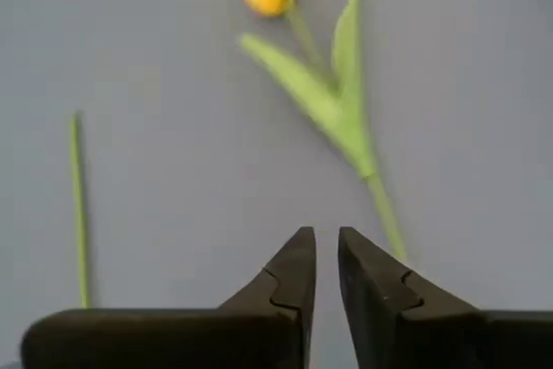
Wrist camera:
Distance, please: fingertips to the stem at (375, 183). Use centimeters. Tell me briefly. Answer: 9.8 centimetres away.
